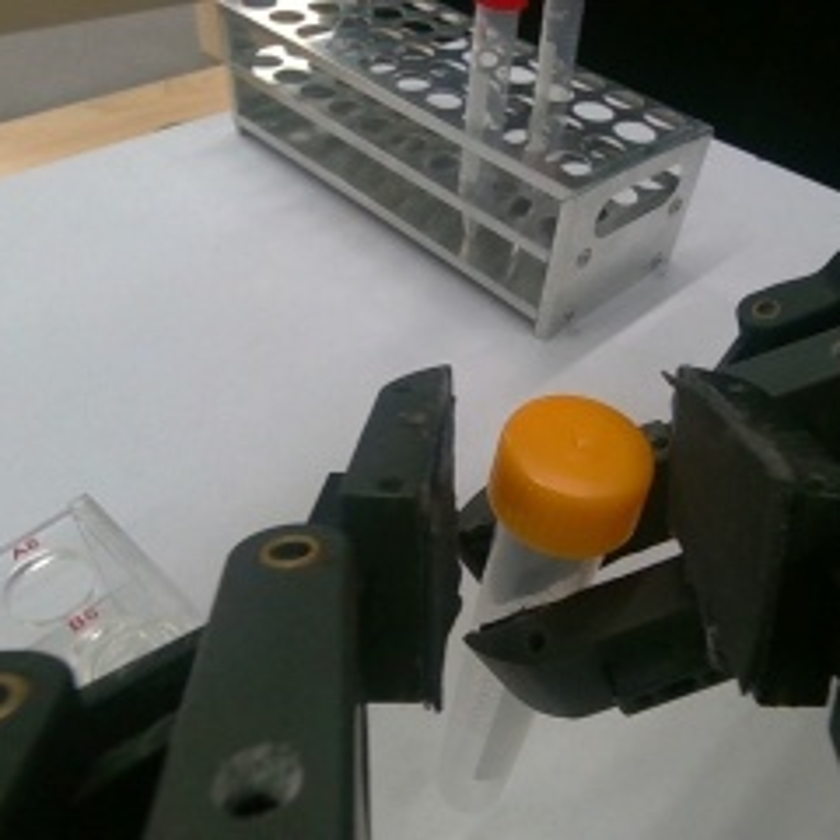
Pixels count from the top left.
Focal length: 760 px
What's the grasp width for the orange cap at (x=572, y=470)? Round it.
About 0.02 m
